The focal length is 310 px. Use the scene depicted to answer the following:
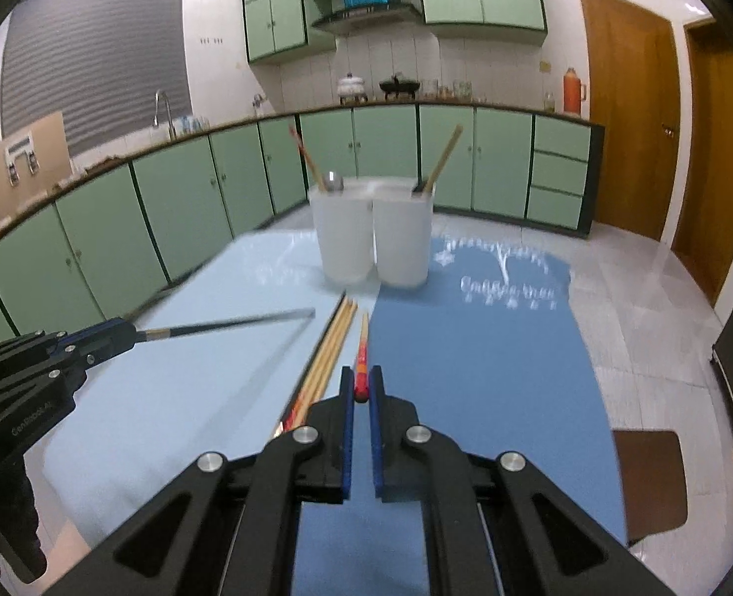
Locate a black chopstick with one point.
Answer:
(230, 325)

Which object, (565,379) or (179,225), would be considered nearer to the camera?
(565,379)

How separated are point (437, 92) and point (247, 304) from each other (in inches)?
77.85

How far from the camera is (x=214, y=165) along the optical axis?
4.798ft

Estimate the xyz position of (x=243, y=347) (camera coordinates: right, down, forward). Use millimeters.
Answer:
(-139, 55, 321)

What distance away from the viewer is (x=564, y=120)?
4.197 ft

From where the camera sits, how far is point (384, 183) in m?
0.377

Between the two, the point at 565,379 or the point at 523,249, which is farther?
the point at 523,249

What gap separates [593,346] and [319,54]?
2929mm

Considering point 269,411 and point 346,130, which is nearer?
point 269,411

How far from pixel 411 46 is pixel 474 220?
1.514 meters

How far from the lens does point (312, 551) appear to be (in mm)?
149

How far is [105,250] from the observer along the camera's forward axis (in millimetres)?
1014

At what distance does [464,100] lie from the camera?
5.187 feet

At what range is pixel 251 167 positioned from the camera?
1.734 metres

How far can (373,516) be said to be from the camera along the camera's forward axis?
170 millimetres

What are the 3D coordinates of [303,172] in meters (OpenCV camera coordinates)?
(-0.498, -1.004, 2.263)

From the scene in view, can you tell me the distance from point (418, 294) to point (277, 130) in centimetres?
203.4
